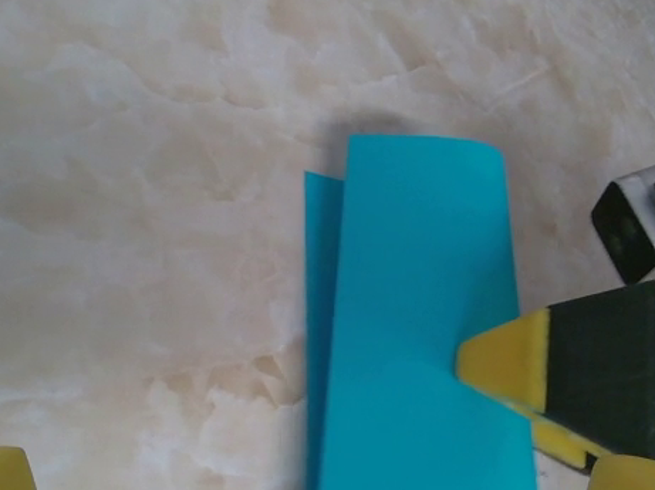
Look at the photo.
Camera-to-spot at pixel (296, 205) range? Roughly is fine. 25 centimeters
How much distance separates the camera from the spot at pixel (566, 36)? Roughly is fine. 45 centimeters
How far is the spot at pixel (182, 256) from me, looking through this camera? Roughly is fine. 21 centimeters
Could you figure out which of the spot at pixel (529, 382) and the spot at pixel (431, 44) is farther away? the spot at pixel (431, 44)
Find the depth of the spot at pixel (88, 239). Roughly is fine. 19 centimeters
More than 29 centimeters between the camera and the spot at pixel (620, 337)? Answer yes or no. no
